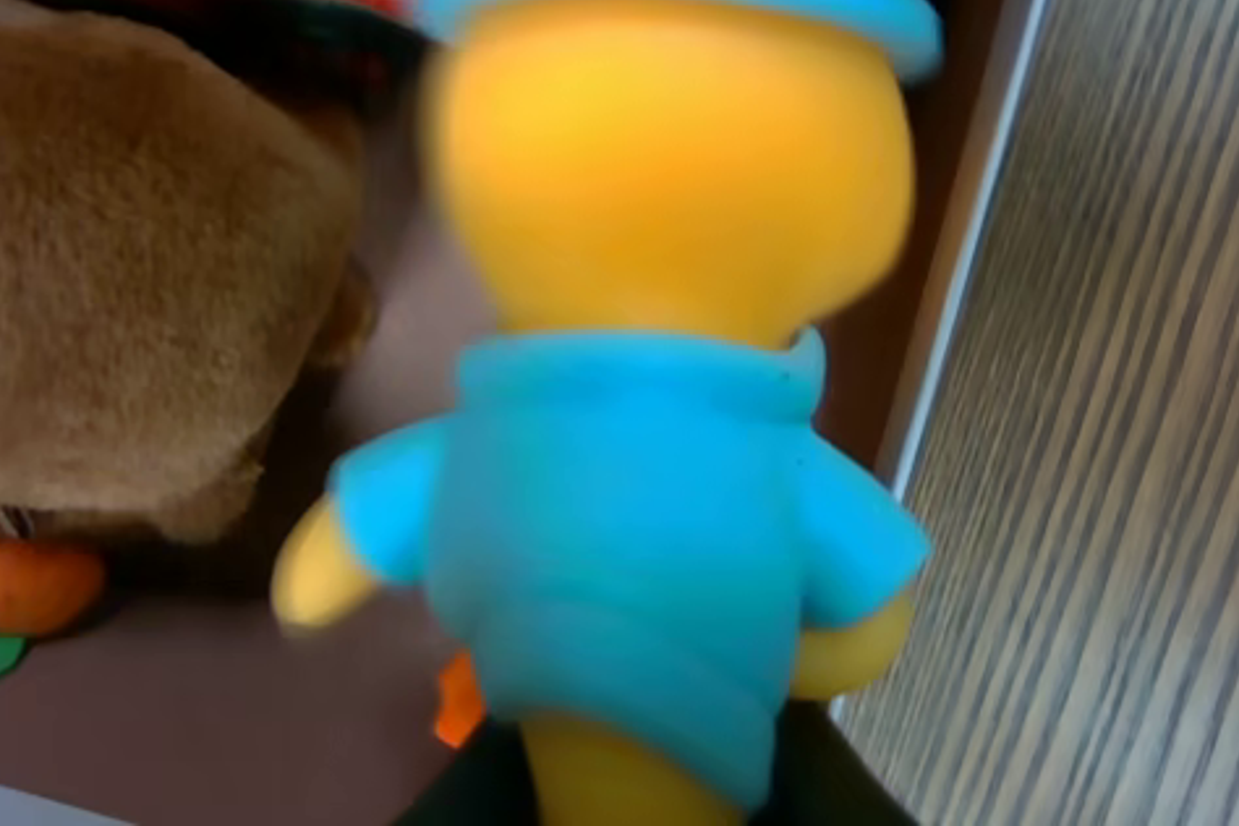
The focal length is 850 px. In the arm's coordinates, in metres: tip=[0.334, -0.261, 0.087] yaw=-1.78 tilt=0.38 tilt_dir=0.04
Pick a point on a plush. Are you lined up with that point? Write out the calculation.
Plush: at (98, 288)
Spot straight below the gripper: (656, 657)
Error right in the picture ≈ -0.084 m
Error up in the picture ≈ 0.041 m
Picture right, in the arm's axes = (cos(yaw), sin(yaw)) = (cos(-1.78), sin(-1.78)) = (-0.208, -0.978)
Picture up, in the arm's axes = (-sin(yaw), cos(yaw)) = (0.978, -0.208)
Move = error right × picture right + error up × picture up = -0.084 × (-0.208, -0.978) + 0.041 × (0.978, -0.208) = (0.058, 0.074) m
Goal = tip + move = (0.334, -0.261) + (0.058, 0.074) = (0.392, -0.187) m
Length of the move = √(0.058² + 0.074²) = 0.094 m
Lined up (within 0.02 m)? 0.094 ≥ 0.02, so no
